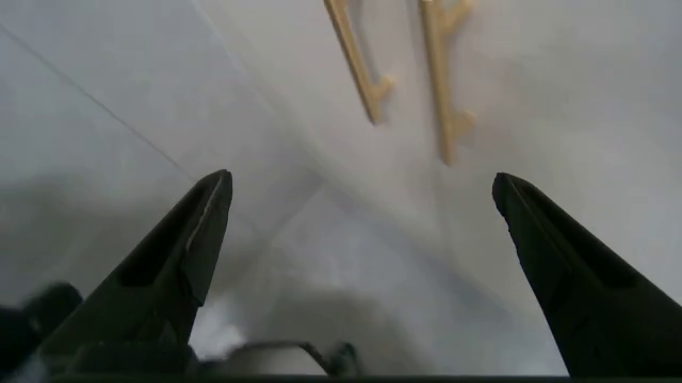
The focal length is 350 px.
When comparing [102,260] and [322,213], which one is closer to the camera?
[102,260]

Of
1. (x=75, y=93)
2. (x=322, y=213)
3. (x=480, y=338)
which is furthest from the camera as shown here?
(x=322, y=213)

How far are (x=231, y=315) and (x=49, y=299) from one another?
1.581 feet

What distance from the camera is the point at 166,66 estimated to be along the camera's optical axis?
23.02 inches

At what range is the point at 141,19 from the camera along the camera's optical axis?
529 mm

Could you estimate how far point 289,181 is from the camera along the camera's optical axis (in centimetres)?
90.9

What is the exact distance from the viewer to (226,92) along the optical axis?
2.218 ft

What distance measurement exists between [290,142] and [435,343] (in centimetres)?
55.2

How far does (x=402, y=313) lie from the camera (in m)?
0.776

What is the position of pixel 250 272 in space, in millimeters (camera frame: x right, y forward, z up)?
(-243, 973, -228)

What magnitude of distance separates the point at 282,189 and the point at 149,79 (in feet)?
1.364

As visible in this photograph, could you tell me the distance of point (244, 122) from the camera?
735mm

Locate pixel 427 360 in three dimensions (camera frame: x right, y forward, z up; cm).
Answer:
(18.3, 71.3, -34.7)

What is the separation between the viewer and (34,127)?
1.680 ft

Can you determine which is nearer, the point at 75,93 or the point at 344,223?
the point at 75,93

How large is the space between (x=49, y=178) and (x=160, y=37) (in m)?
0.286

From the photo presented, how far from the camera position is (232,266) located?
930mm
